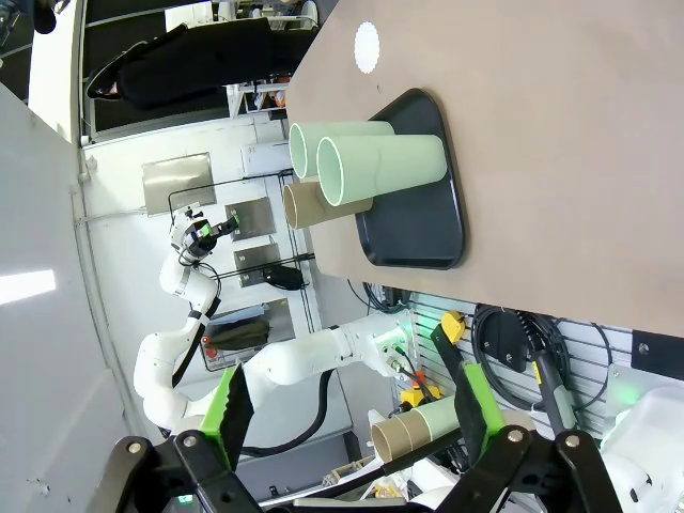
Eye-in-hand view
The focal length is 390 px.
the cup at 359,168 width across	7.2 centimeters
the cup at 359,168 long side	16.9 centimeters
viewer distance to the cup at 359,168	43.9 centimeters
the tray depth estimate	62.9 centimeters
